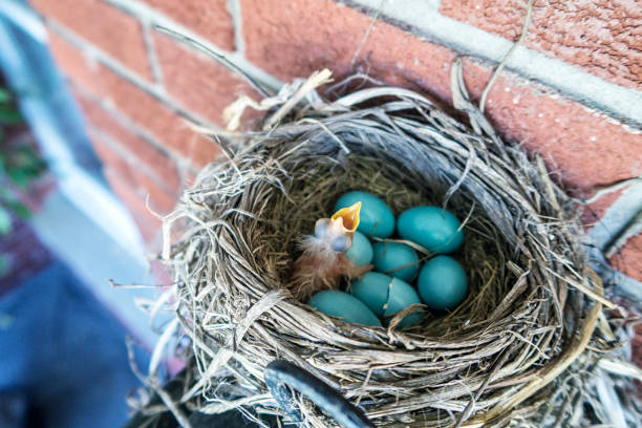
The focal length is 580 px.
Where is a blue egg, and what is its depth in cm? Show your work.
Pixel: (343, 307)
Endpoints: (313, 296), (380, 322)
Apparent span = sqrt((380 - 313)^2 + (322 - 296)^2) = 72 px
Physical span ≈ 2.6 cm
Depth = focal length * physical span / apparent span = 580 * 2.6 / 72 = 20.9 cm
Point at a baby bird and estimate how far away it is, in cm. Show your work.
Pixel: (327, 254)
Endpoints: (301, 300), (358, 202)
Apparent span = sqrt((358 - 301)^2 + (300 - 202)^2) = 113 px
Physical span ≈ 4.4 cm
Depth = focal length * physical span / apparent span = 580 * 4.4 / 113 = 22.6 cm
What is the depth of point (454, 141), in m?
0.22
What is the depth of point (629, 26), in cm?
18.2
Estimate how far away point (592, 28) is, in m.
0.19
